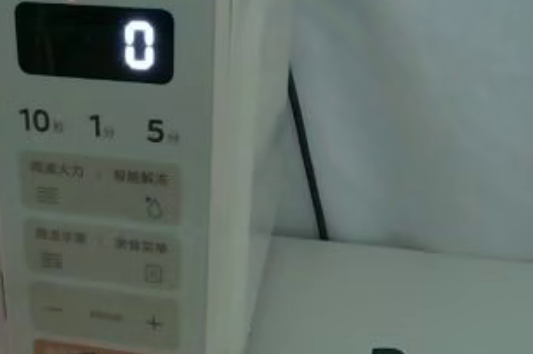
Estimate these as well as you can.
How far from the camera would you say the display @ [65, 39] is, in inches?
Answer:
The display @ [65, 39] sits about 8.6 inches away.
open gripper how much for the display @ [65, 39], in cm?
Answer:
2.3 centimetres
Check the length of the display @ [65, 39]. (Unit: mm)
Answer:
Looks like 51 millimetres.
